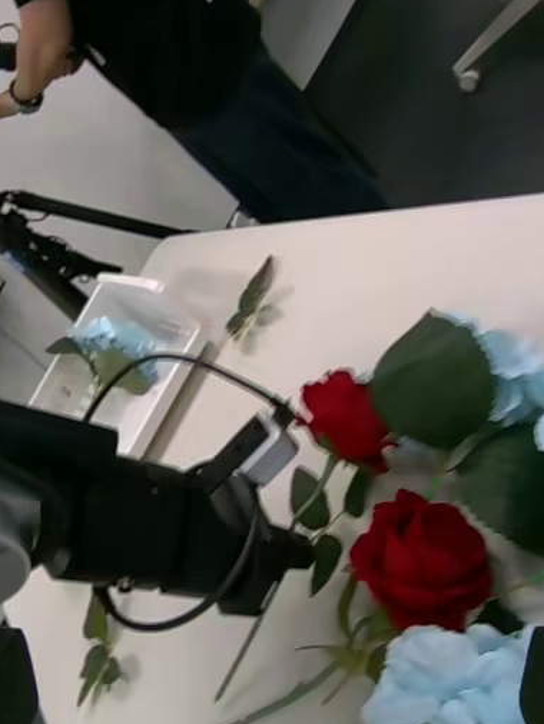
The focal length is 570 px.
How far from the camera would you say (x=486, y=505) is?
0.362m

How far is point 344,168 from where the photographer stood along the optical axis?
4.737ft

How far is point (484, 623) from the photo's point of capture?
1.201ft

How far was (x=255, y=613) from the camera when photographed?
1.254 feet

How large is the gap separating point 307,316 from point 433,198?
1.306 metres

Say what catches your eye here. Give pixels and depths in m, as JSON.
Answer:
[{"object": "blue flower", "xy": [106, 342], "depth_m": 0.872}]

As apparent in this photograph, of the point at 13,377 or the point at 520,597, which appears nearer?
the point at 520,597

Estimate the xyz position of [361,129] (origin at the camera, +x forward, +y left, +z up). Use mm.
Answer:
(2330, -369, 963)

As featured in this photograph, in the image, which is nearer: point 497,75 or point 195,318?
point 195,318

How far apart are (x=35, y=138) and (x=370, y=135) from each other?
135.9cm

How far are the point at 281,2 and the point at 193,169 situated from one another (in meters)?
0.914

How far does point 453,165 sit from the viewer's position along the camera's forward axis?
181.3 cm

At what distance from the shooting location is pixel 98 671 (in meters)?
0.633

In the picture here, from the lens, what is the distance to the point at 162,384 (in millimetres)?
842

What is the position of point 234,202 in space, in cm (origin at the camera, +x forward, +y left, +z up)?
(286.1, 19.3, 81.1)

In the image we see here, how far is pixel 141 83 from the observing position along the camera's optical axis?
1209 millimetres

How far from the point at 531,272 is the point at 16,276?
2.219 metres

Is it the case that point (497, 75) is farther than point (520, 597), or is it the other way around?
point (497, 75)
